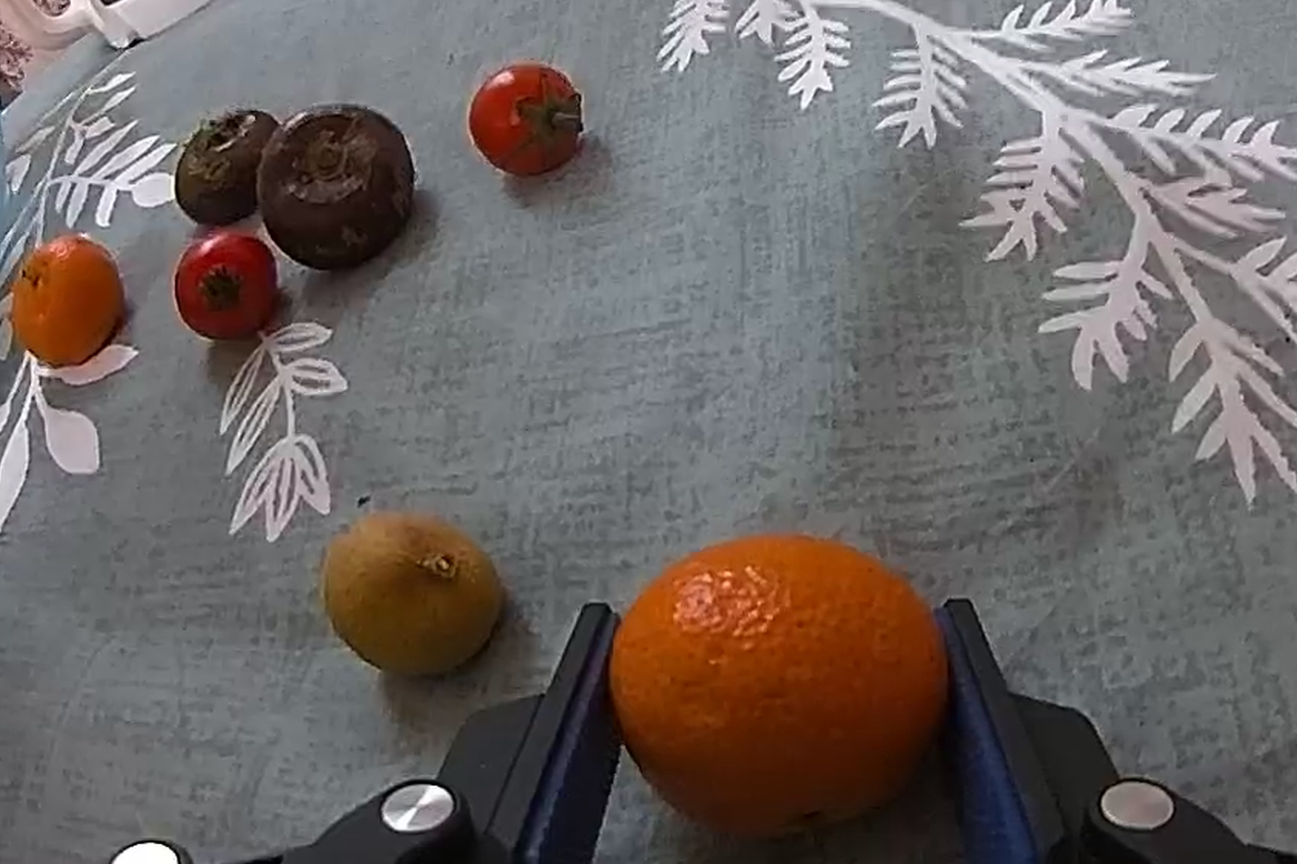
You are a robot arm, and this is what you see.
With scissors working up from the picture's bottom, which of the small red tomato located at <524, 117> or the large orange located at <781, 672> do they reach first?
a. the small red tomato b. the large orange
b. the large orange

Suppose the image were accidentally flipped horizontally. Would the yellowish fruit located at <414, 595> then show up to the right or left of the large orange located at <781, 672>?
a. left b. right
b. right

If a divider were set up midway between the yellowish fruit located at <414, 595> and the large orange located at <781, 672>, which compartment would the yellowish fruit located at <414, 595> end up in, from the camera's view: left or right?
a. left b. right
a. left

